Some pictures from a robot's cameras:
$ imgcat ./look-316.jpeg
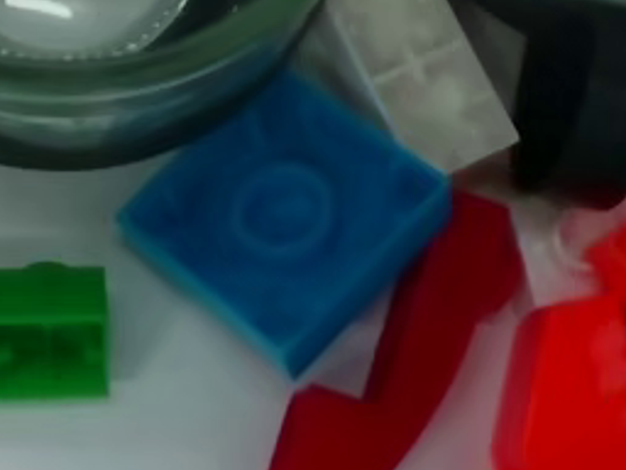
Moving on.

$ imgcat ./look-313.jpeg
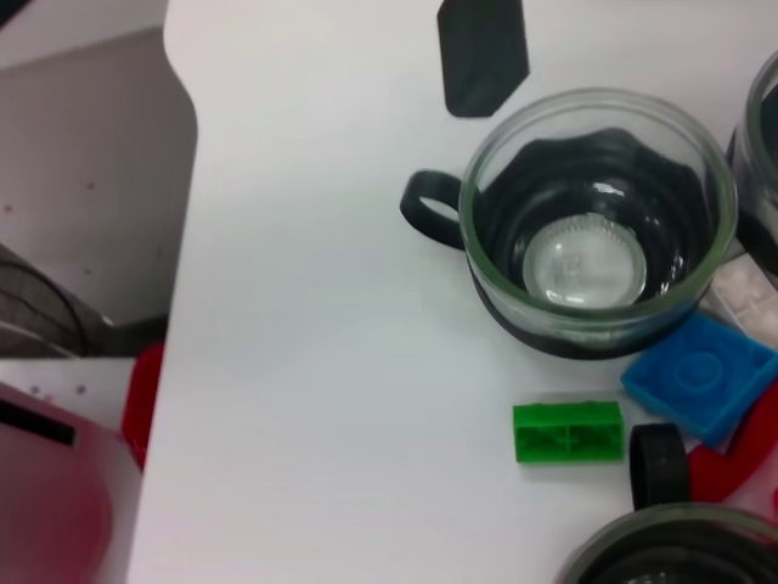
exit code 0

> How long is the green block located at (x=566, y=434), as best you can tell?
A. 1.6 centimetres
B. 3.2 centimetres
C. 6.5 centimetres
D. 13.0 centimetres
B
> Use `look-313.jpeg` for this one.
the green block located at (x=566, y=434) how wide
1.8 centimetres
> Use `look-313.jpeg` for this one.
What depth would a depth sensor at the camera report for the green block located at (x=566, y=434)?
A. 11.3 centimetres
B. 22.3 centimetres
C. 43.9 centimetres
B
